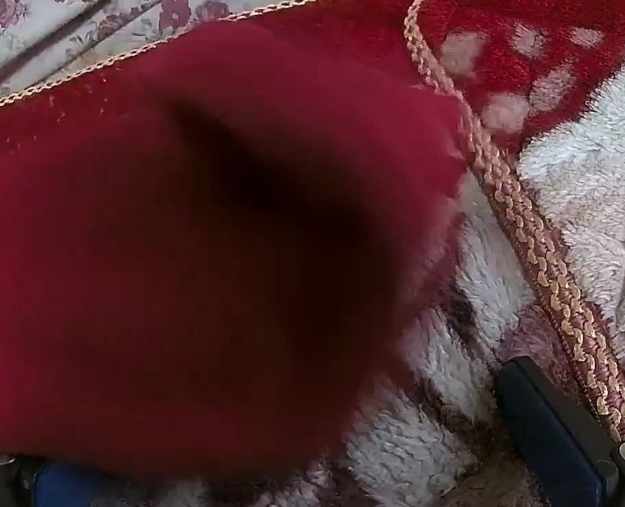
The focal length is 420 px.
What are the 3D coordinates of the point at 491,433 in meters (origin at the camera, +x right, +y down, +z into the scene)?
(0.046, 0.046, 0.096)

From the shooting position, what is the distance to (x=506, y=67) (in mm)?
157

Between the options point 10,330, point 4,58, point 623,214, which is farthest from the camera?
point 4,58

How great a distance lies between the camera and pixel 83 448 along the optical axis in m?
0.073

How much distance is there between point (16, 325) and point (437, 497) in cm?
10.8

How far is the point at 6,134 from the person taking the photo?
0.693ft

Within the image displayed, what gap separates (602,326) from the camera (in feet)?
0.337

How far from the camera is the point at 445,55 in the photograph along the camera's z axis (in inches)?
6.86

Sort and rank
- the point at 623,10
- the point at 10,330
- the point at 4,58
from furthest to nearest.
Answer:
1. the point at 4,58
2. the point at 623,10
3. the point at 10,330

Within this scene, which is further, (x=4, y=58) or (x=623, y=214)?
(x=4, y=58)

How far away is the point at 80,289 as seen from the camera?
0.092 m

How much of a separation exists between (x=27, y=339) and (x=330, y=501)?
80mm

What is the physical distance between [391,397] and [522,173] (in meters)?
0.095

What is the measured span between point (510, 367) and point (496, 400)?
1.0cm

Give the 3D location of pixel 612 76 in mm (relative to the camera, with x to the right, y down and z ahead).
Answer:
(125, -72, 132)

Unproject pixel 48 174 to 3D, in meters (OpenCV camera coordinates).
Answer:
(-0.081, -0.024, 0.111)

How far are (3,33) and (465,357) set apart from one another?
0.318 metres

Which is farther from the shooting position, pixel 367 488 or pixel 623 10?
pixel 623 10

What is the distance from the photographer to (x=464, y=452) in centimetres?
9.3

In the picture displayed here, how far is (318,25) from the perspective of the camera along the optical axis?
0.221 meters

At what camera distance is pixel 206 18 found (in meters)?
0.232

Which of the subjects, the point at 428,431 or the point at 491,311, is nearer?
the point at 428,431

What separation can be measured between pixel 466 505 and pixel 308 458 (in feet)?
0.132
